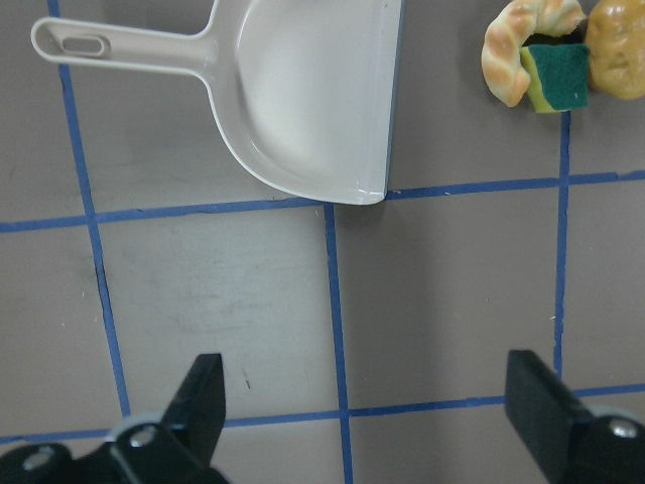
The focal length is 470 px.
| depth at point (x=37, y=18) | 43.1 centimetres. |
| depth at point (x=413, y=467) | 53.8 centimetres. |
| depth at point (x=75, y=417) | 51.8 centimetres. |
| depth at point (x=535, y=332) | 50.6 centimetres. |
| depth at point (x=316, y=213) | 47.5 centimetres. |
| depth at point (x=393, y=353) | 50.8 centimetres. |
